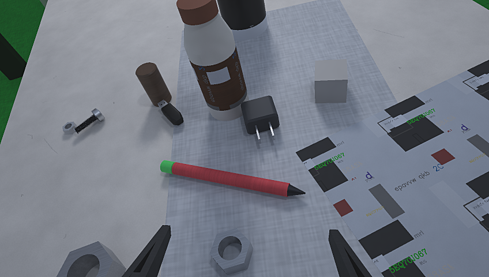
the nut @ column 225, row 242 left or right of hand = Left
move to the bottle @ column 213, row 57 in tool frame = 1 inch left; 2 inches up; 6 inches forward
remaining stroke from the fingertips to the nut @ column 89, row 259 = 3 inches
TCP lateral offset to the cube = 3 inches right
